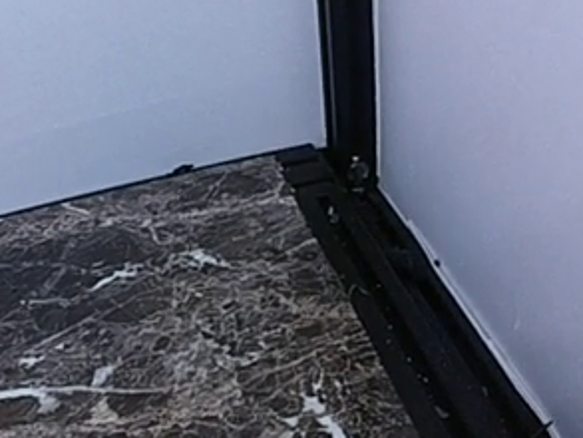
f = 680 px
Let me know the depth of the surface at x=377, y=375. About 292 mm from the camera.
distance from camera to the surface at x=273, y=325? Roughly 324 mm.
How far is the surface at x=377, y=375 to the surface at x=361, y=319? Looks like 37 mm.
